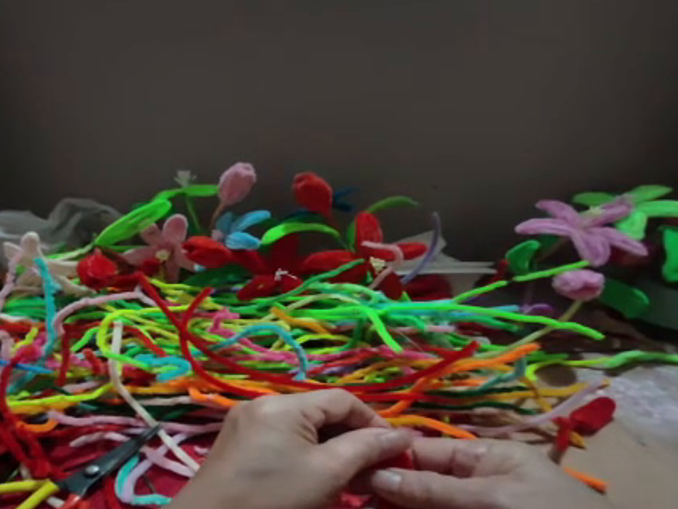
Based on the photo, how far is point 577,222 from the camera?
0.471 metres

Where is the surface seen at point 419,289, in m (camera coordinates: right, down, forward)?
(0.069, 0.046, 0.493)

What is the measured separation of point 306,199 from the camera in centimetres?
45.1

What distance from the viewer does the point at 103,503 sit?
254 mm

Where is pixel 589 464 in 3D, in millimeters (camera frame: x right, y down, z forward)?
(150, 173, 326)

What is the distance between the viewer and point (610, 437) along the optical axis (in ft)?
1.164

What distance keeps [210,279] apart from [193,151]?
10.58 inches

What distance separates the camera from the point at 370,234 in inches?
17.86

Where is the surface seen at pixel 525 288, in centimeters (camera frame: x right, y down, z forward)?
(16.5, 4.7, 51.4)

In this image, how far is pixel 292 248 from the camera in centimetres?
46.2

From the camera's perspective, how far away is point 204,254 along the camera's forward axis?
40.2cm

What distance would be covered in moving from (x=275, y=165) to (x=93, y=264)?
0.309 m

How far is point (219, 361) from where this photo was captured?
357 millimetres

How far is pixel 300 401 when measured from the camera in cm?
21.0
